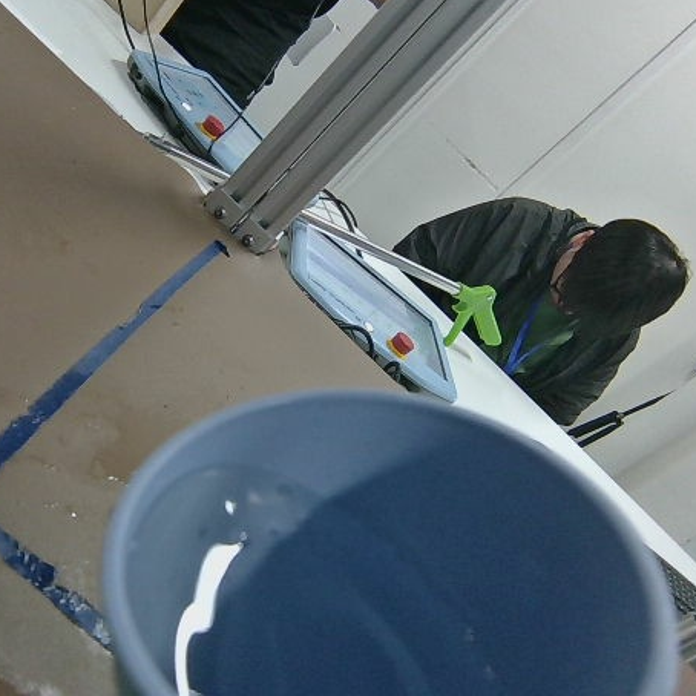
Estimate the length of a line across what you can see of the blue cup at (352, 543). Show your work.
Real size ≈ 11.9 cm
Edges: (106, 543), (641, 543)
Size in pixels = 641 − 106 = 535 px
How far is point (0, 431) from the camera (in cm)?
29.8
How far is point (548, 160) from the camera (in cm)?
230.2
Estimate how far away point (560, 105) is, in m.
2.24
